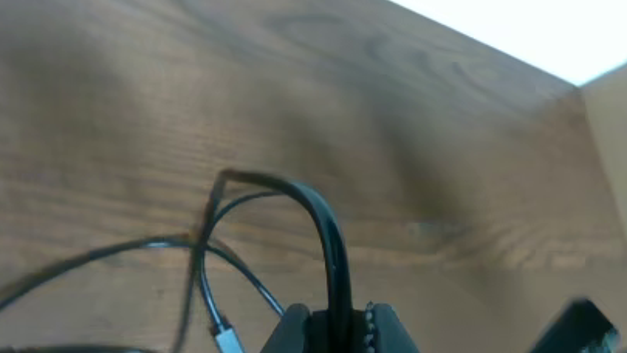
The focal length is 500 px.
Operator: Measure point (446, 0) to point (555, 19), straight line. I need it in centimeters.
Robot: 19.5
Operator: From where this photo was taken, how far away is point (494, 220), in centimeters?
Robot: 62.4
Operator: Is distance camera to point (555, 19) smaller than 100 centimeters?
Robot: Yep
